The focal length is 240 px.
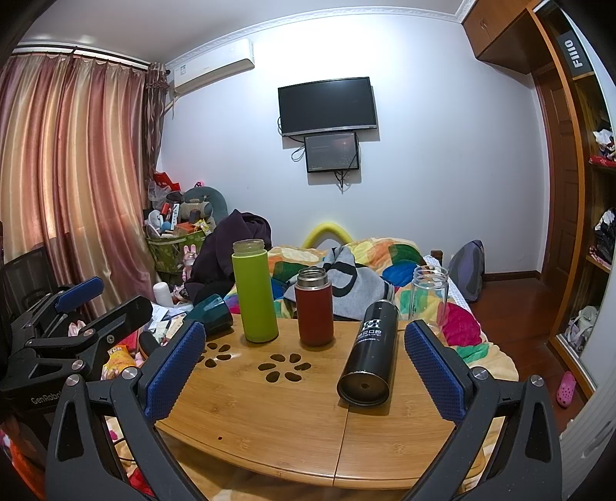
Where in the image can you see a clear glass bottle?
(429, 297)

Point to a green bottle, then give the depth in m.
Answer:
[255,291], 0.392 m

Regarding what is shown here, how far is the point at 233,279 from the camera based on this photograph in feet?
3.52

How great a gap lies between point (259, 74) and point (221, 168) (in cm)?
94.2

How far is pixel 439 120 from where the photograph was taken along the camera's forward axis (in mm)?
1438

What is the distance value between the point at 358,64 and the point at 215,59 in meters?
1.27

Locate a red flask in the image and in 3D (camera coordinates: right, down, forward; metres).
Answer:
(314, 306), at (0.018, 0.081, 0.372)

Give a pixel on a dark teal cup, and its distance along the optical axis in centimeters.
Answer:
(212,313), 42.8 centimeters

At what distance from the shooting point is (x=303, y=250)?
1.24 meters

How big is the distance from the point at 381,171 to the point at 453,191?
2.072 feet

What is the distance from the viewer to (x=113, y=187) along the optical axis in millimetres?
1435

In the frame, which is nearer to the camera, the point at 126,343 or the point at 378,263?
the point at 126,343

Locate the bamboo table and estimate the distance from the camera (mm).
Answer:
(293, 416), 241 mm

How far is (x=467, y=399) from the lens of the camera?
0.191ft

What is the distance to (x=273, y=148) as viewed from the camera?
182.2 cm

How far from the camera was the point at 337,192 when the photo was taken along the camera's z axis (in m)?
1.83

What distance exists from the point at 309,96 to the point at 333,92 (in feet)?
0.61

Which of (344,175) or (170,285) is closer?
(344,175)

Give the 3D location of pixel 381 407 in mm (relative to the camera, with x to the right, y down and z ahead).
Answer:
(98, 188, 241)

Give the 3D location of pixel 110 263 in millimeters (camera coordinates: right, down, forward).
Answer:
(-1496, 59, 1410)

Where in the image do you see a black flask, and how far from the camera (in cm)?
[370,355], 26.2 cm

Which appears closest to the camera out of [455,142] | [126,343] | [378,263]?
[126,343]

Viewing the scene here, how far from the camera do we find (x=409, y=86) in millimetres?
1400
